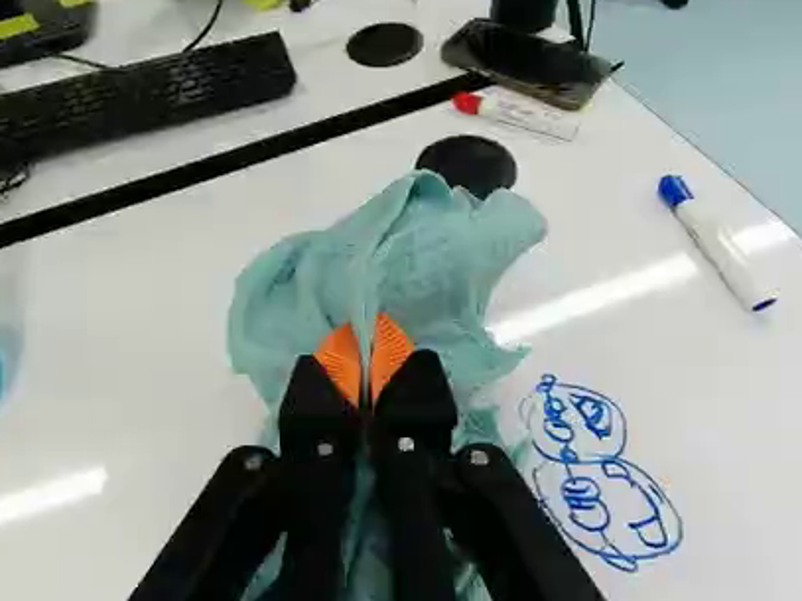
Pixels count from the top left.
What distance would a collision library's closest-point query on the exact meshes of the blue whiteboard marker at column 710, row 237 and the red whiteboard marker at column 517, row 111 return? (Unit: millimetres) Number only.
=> 84
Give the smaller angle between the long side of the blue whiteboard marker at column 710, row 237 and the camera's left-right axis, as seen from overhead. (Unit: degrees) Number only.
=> 76
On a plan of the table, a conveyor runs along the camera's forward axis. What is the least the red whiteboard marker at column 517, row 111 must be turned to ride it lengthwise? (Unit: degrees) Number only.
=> 59
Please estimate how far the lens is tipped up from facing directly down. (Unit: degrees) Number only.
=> 30
